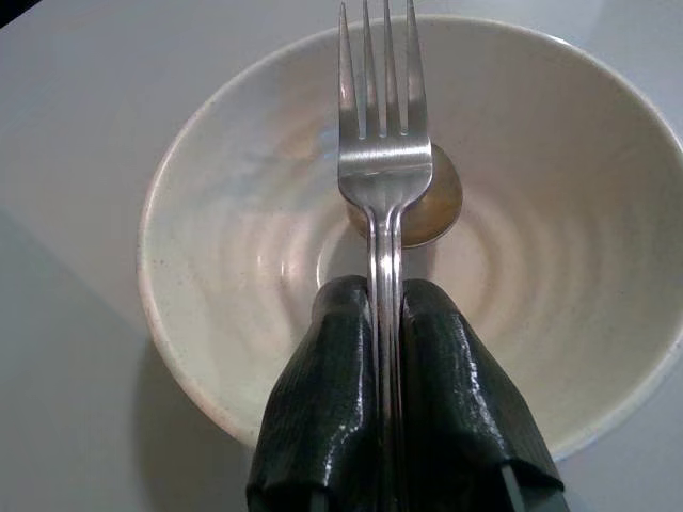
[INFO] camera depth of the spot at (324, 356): 2.7 in
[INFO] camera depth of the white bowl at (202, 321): 5.2 in
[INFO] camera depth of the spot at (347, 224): 6.8 in
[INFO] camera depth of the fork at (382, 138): 4.8 in
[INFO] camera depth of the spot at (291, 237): 6.7 in
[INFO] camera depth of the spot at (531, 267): 5.9 in
